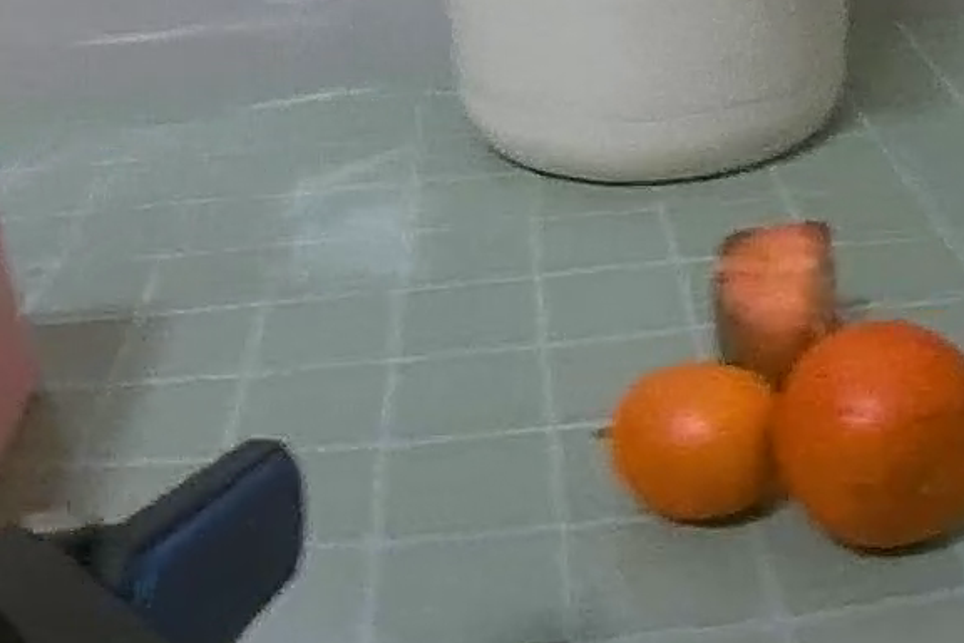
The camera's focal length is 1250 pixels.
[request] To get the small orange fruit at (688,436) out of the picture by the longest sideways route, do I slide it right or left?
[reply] Left.
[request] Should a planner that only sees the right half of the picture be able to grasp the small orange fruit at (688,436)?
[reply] Yes.
